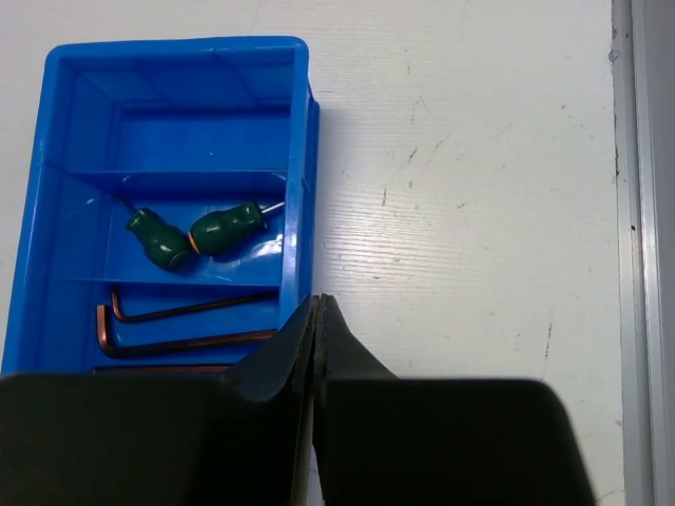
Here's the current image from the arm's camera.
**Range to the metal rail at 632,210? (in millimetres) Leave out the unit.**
332

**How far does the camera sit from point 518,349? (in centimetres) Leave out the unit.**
32.0

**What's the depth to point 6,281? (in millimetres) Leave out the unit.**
373

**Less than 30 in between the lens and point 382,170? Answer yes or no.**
Yes

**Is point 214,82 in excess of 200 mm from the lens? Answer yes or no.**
Yes

